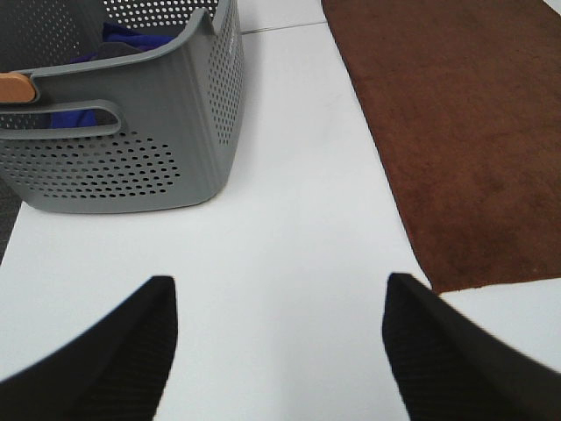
how far away is the point at (458, 407) from the camera in this shot
7.8 cm

how far away is the point at (514, 96) from the camera in this shot
53.7 cm

Camera-to-point at (311, 37) range?
67.3 cm

Say whether the point at (145, 108) is located less than 20 cm from the camera that shot this. Yes or no?
No

